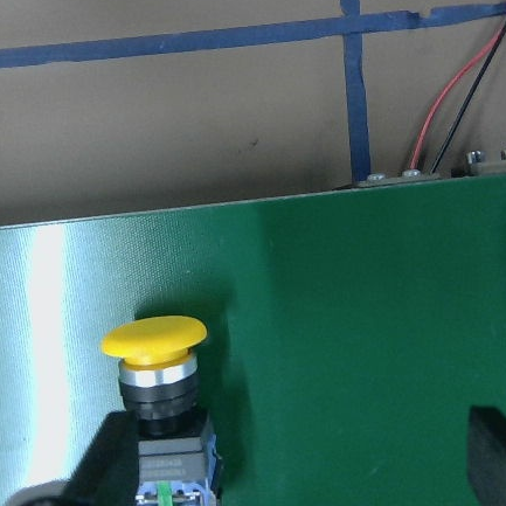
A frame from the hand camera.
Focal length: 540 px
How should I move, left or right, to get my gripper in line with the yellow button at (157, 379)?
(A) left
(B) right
A
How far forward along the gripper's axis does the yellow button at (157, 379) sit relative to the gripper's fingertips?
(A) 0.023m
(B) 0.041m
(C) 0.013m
B
